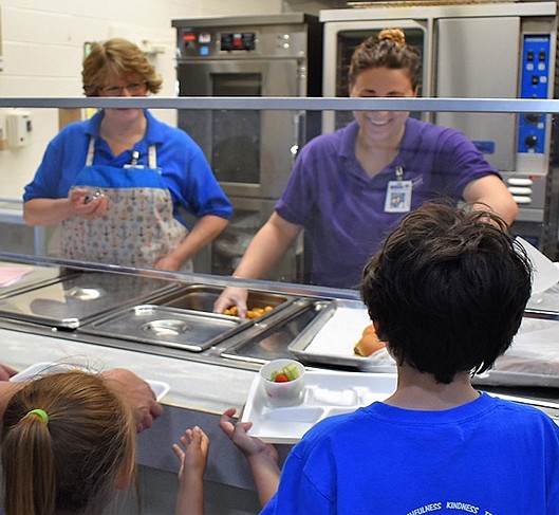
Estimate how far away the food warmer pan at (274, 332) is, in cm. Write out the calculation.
Opposite edges: (241, 361), (328, 302)
Actual size ≈ 20.2 cm
Apparent size = √((328 - 241)² + (361 - 302)²) = 105 px
Focal length ≈ 770 px
Depth = focal length × actual size / apparent size = 770 × 20.2 / 105 = 148.1 cm
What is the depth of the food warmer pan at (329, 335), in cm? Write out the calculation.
Opposite edges: (289, 353), (365, 309)
Actual size ≈ 15.9 cm
Apparent size = √((365 - 289)² + (353 - 309)²) = 88 px
Depth = focal length × actual size / apparent size = 770 × 15.9 / 88 = 139.1 cm
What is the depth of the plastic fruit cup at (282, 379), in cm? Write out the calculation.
Opposite edges: (282, 359), (282, 406)
Actual size ≈ 6.9 cm
Apparent size = 406 - 359 = 47 px
Depth = focal length × actual size / apparent size = 770 × 6.9 / 47 = 113.0 cm
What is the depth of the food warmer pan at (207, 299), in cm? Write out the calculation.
Opposite edges: (157, 299), (276, 310)
Actual size ≈ 27.4 cm
Apparent size = √((276 - 157)² + (310 - 299)²) = 120 px
Depth = focal length × actual size / apparent size = 770 × 27.4 / 120 = 175.8 cm
